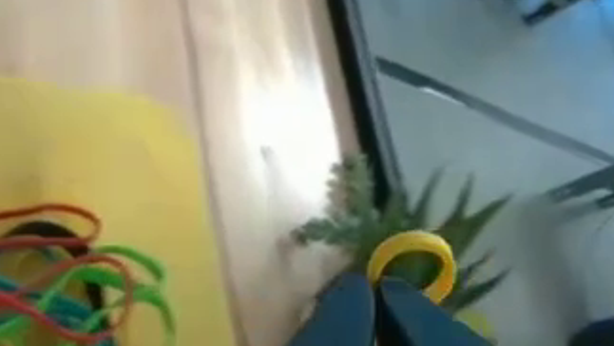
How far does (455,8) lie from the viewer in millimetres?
2915

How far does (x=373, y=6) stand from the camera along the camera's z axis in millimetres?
2376

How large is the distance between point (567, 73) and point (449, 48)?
1.372m

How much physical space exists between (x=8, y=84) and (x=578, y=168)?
3.432 m

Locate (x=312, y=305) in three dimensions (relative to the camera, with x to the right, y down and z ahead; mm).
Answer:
(3, 68, 316)

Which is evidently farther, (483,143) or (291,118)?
(483,143)

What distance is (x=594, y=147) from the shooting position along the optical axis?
3568 mm

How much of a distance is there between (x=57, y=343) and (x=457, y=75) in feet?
8.497

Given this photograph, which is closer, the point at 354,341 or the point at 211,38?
the point at 354,341

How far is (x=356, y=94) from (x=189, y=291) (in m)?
0.256

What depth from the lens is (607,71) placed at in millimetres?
4292

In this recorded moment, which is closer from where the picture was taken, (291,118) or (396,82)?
(291,118)

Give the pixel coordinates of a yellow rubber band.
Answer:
[411,263]

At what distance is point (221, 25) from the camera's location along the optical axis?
39.6 cm

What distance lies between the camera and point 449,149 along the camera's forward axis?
236.3 centimetres

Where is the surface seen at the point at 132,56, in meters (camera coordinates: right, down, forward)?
(-0.092, -0.062, 0.335)

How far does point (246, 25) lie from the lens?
412mm

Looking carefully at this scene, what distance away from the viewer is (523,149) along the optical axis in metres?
2.837
